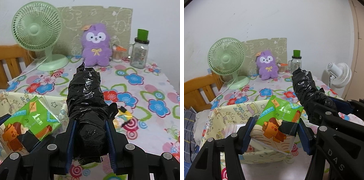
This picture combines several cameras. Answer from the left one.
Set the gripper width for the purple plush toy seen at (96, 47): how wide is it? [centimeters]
12.7 centimeters
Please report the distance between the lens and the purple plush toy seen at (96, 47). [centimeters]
53.9 centimeters
